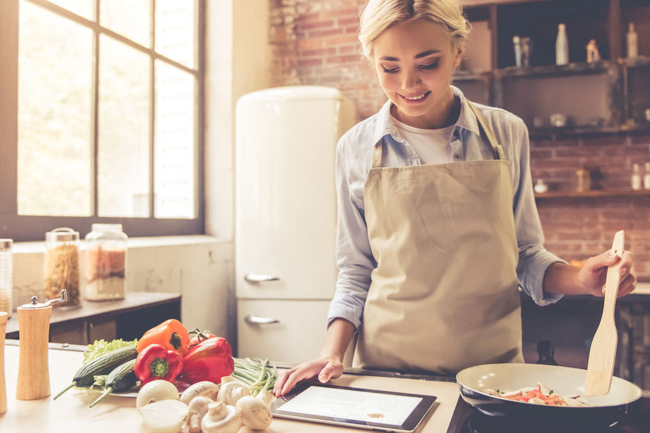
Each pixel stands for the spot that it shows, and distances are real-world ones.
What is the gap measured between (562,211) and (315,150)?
5.16 ft

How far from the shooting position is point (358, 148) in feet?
4.71

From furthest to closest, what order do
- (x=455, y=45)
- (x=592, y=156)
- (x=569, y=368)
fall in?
(x=592, y=156)
(x=455, y=45)
(x=569, y=368)

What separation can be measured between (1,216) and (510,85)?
2846 mm

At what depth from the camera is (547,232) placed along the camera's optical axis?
3578 millimetres

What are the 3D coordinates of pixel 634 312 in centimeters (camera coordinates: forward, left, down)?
(287, -149, 46)

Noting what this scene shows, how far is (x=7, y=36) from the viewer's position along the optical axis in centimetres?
221

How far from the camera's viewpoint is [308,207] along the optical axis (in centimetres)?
317

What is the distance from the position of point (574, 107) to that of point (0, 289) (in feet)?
10.4

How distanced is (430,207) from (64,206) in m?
1.84

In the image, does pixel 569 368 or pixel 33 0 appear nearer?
pixel 569 368

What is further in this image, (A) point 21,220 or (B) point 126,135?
(B) point 126,135

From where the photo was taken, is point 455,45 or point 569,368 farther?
point 455,45

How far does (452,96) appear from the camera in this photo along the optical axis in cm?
141

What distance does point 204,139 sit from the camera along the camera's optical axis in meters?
3.70

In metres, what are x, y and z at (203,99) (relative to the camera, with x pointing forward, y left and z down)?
(3.69, 0.77, -0.75)

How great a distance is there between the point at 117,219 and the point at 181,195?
756 mm

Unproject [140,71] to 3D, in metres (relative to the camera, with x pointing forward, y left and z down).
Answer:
(3.11, 0.99, -0.78)

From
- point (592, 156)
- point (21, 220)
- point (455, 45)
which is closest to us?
point (455, 45)

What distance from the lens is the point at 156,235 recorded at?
316 cm

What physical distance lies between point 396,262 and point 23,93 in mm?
1793

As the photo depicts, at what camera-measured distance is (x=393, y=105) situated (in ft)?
4.83

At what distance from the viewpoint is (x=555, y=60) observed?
354 cm
